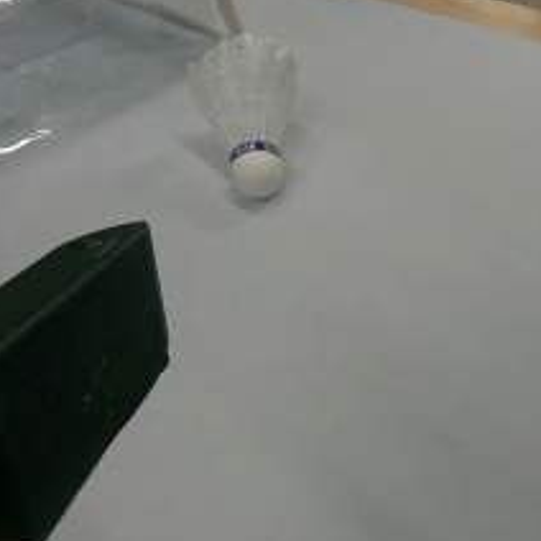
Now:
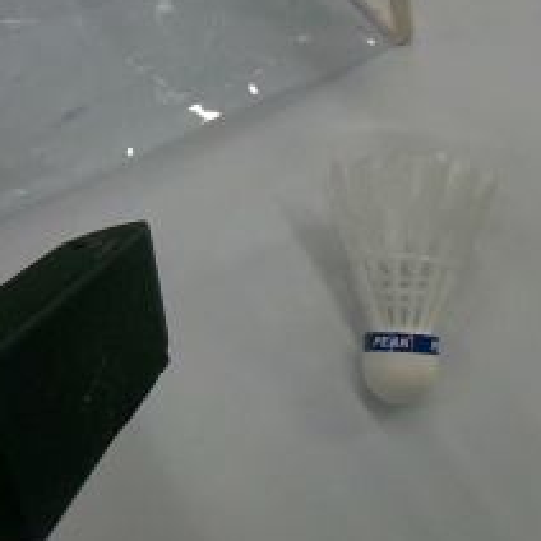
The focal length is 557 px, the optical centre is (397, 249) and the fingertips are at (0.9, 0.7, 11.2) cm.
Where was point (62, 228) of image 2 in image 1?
[15, 177]
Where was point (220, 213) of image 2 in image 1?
[126, 145]
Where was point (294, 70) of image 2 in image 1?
[163, 71]
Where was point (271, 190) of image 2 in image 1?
[160, 128]
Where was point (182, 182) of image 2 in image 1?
[96, 136]
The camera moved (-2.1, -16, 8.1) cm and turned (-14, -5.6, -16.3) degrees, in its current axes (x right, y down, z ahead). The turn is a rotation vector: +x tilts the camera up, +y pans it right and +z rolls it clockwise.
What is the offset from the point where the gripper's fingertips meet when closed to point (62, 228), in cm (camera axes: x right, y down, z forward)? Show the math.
Same point in image 1: (15, 177)
Lens distortion: small
Corrected for the turn = (15, 177) rotated by (14, 5.6, 16.3) degrees = (116, -61)
Shift in y = -61 − 228 = -289 px
Pixels from centre = -61 − 249 = -310 px
Depth = (focal length × move down − pixels from centre × move ahead) ÷ shift = (557 × (-16) − (-310) × 8.1) ÷ (-289) = (-8912 − (-2511)) ÷ (-289) = -6401 ÷ (-289) = 22.1 cm
Right of the camera = (x − centre x) × depth ÷ focal length = (62 − 397) × 22.1 ÷ 557 = -13.3 cm
Down from the camera = (y − centre y) × depth ÷ focal length = (228 − 249) × 22.1 ÷ 557 = -0.8 cm
Offset = (right, down, depth) − fingertips = (-13.3, -0.8, 22.1) − (0.9, 0.7, 11.2) = (-14.2, -1.5, 10.9) cm
Between the fingers? no
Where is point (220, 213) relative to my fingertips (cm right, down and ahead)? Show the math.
Same point in image 1: (126, 145)
Lens distortion: small
Corrected for the turn = (126, 145) rotated by (14, 5.6, 16.3) degrees = (229, -68)
Shift in y = -68 − 213 = -281 px
Pixels from centre = -68 − 249 = -317 px
Depth = (focal length × move down − pixels from centre × move ahead) ÷ shift = (557 × (-16) − (-317) × 8.1) ÷ (-281) = (-8912 − (-2567.7)) ÷ (-281) = -6344.3 ÷ (-281) = 22.6 cm
Right of the camera = (x − centre x) × depth ÷ focal length = (220 − 397) × 22.6 ÷ 557 = -7.2 cm
Down from the camera = (y − centre y) × depth ÷ focal length = (213 − 249) × 22.6 ÷ 557 = -1.5 cm
Offset = (right, down, depth) − fingertips = (-7.2, -1.5, 22.6) − (0.9, 0.7, 11.2) = (-8.1, -2.2, 11.4) cm
Between the fingers? no
